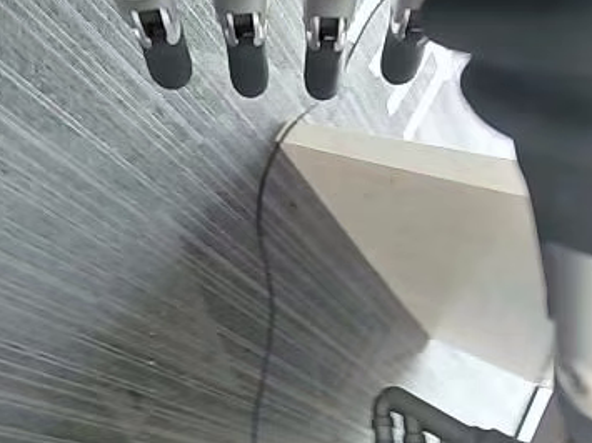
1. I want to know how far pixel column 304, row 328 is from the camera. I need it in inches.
47.5
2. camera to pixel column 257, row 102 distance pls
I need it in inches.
36.3
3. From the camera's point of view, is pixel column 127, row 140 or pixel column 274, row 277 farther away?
pixel column 274, row 277
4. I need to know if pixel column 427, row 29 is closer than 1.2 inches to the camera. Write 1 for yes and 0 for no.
0
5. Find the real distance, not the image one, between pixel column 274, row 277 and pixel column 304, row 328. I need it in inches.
7.8
